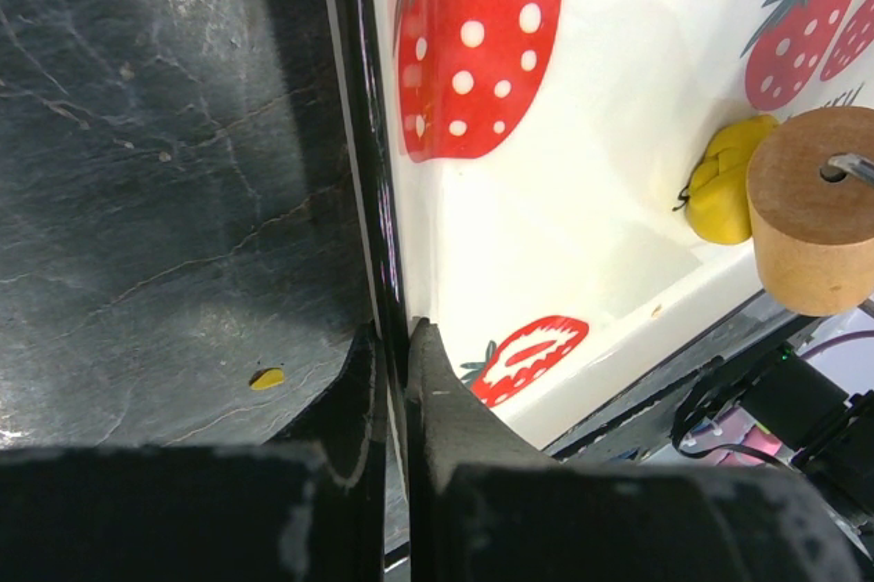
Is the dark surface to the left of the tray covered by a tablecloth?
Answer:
No, the dark, veined surface is bare.
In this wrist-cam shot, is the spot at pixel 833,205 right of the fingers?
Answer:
yes
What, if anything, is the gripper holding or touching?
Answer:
The dark rim of a tray
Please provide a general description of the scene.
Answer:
A dark gripper is positioned at the edge of a white tray decorated with red strawberries, beside a dark, veined surface. A wooden cylinder with a metal piece in its hole and a yellow object appear towards the right. Black equipment with a cable, along with some white and pink items, is visible in the lower right.
